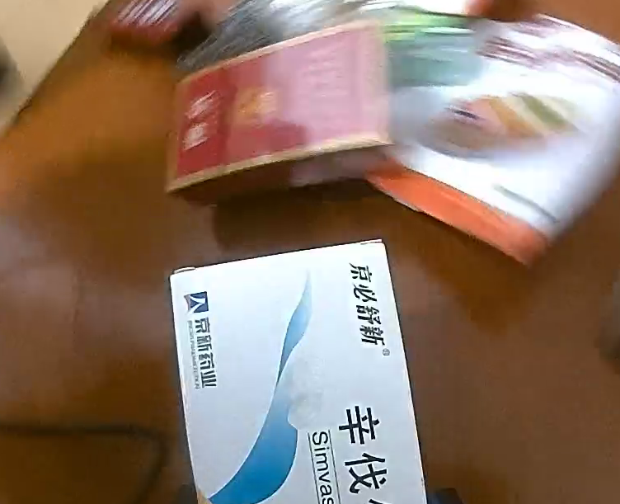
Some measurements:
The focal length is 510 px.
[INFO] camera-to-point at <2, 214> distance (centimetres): 22.6
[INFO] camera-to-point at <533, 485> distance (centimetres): 12.3
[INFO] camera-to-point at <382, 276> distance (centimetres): 12.5
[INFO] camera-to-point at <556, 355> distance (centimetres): 13.8
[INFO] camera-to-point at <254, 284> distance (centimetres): 12.1
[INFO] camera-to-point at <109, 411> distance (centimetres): 16.1
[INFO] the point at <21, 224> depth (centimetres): 21.7
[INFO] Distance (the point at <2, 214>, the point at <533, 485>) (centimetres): 25.9
